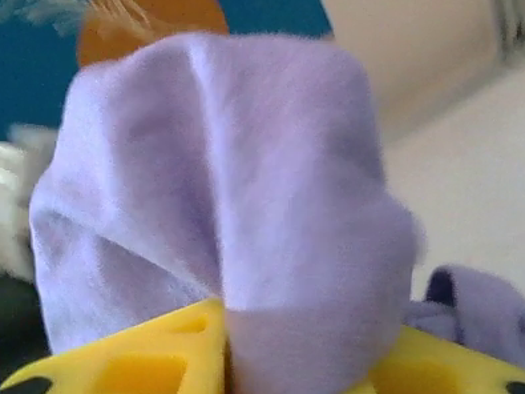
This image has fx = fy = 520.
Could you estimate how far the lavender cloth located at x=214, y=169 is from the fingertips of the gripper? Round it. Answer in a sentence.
The fingertips are 3 cm from the lavender cloth located at x=214, y=169.
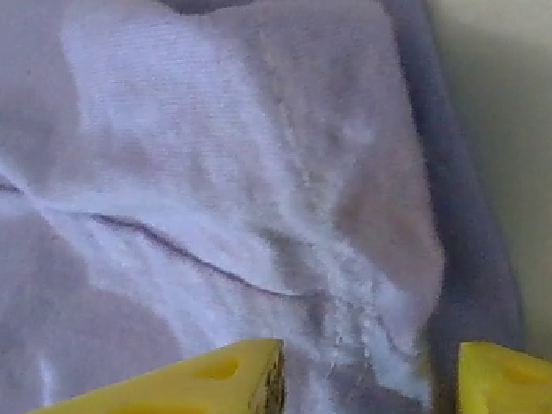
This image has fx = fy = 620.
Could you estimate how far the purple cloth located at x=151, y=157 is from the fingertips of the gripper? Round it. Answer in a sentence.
The fingertips are 5 cm from the purple cloth.
